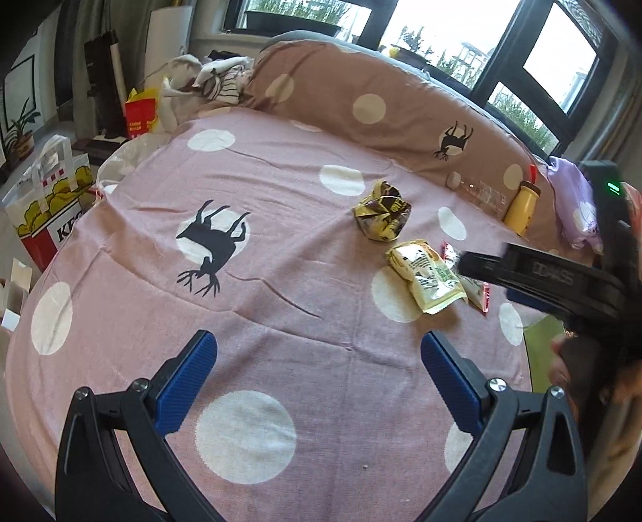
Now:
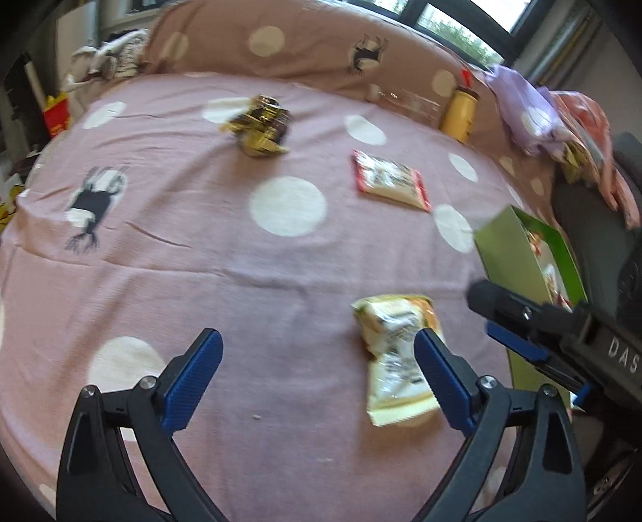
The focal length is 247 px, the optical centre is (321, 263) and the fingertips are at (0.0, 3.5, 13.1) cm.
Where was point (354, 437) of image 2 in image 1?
[427, 484]
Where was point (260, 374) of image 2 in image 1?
[373, 434]
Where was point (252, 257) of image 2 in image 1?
[374, 337]
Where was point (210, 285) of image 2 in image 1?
[339, 357]
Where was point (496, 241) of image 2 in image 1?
[539, 336]
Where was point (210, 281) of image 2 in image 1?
[339, 353]
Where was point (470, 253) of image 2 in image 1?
[520, 346]
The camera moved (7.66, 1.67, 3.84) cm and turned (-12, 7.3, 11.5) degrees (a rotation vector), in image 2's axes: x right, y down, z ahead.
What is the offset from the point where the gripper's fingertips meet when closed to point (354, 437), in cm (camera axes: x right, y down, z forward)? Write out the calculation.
In image 1: (427, 484)
Lens distortion: too large to triangulate
Estimated depth ≈ 12.9 cm
Right of the camera ≈ 2.1 cm
Down from the camera ≈ 11.3 cm
Offset = (right, down, depth) - fingertips = (2.1, 11.3, 12.9) - (0.0, 3.5, 13.1) = (2.1, 7.8, -0.2) cm
Would closing now pinch that exact spot? no
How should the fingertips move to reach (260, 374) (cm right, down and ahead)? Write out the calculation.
In image 1: (373, 434)
Lens distortion: too large to triangulate
Estimated depth ≈ 13.7 cm
Right of the camera ≈ -3.8 cm
Down from the camera ≈ 6.8 cm
Offset = (right, down, depth) - fingertips = (-3.8, 6.8, 13.7) - (0.0, 3.5, 13.1) = (-3.8, 3.3, 0.6) cm
Would closing now pinch that exact spot? no
